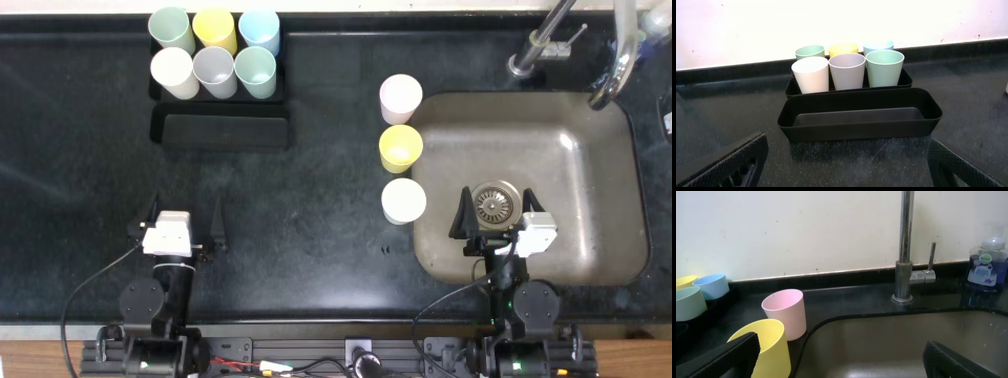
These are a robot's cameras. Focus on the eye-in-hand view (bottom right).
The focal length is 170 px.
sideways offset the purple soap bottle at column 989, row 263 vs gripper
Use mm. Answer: 329 mm right, approximately.
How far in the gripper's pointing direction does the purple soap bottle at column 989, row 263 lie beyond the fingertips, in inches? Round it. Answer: Around 12 in to go.
